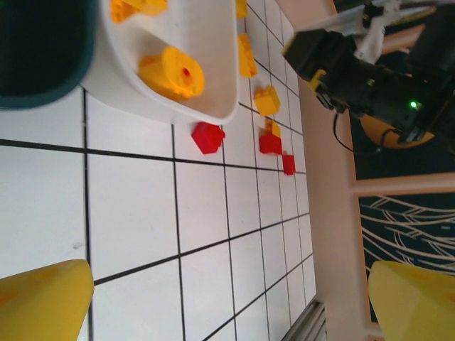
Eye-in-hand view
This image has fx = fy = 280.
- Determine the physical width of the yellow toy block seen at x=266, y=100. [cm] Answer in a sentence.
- The estimated width of the yellow toy block seen at x=266, y=100 is 4.0 cm.
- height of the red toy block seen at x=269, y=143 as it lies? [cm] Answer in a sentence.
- As it sits, the red toy block seen at x=269, y=143 is 2.3 cm tall.
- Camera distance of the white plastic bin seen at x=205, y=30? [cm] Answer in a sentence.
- From the lens, the white plastic bin seen at x=205, y=30 is about 31.6 cm away.
